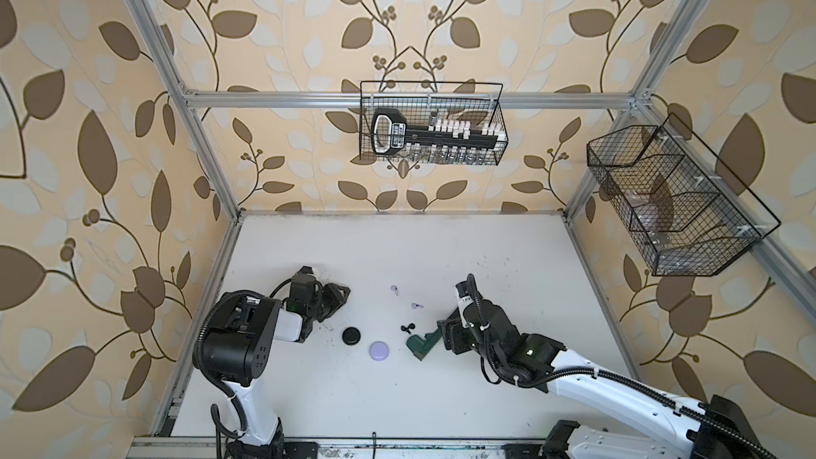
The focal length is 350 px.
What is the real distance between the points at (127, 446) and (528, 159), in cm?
127.6
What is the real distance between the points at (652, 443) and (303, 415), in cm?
69.9
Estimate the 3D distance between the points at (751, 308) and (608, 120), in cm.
58.0
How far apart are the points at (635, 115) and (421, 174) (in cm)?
58.5
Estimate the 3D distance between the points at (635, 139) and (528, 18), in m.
0.441
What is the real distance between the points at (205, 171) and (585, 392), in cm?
111.2
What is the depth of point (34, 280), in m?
0.566
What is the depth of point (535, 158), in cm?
109.2
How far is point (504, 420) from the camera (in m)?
0.805
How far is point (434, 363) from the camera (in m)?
0.904
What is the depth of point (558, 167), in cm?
110.7
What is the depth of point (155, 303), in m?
0.851
